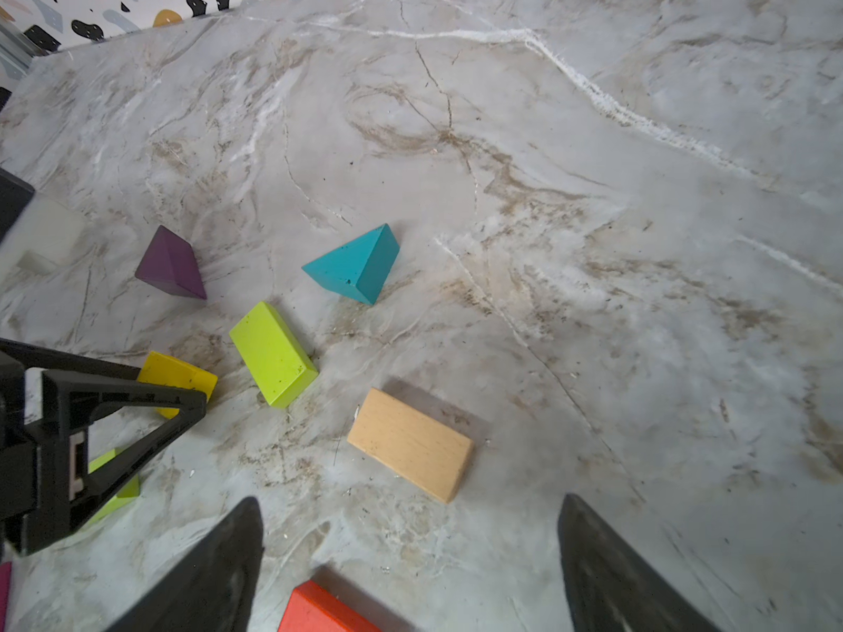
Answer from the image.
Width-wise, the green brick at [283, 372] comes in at 3.3 cm.
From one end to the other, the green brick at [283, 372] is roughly 6.1 cm.
